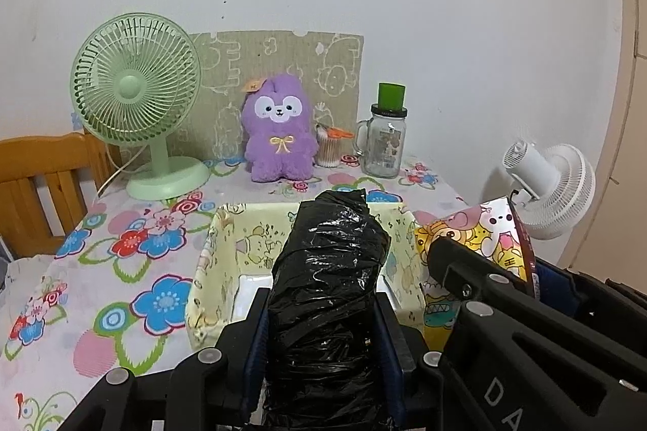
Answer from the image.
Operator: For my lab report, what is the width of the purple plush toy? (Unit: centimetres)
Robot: It measures about 12.7cm.
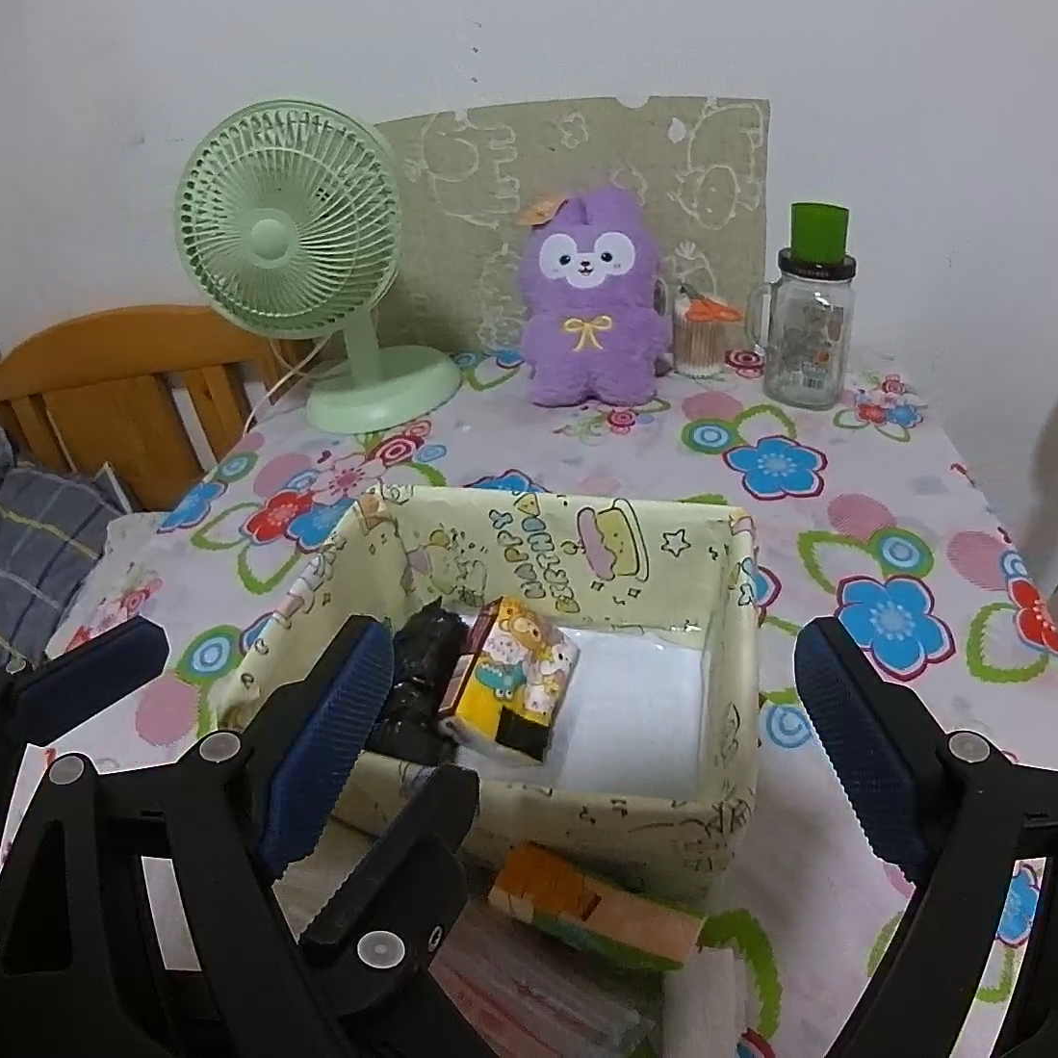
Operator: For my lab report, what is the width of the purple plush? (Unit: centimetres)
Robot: It measures about 12.6cm.
